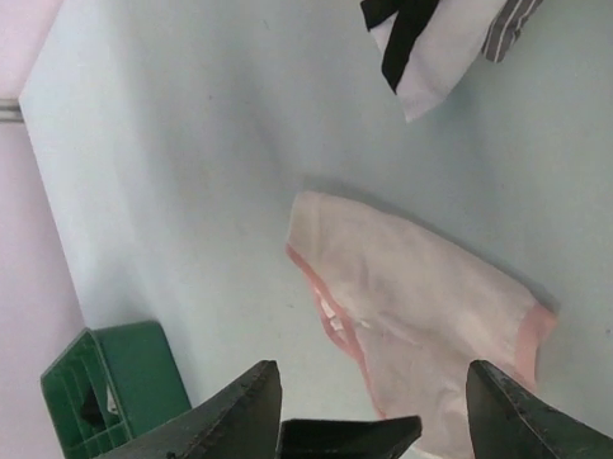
- In the camera image, is the cloth at 504,31 up or down from the pale pink garment at 425,312?
- Up.
- Would translating the gripper in the image's +x direction increase its horizontal distance from the cloth at 504,31? Answer yes or no.
- No.
- In the camera image, which side of the pale pink garment at 425,312 is the gripper on: left or right?
- Left.
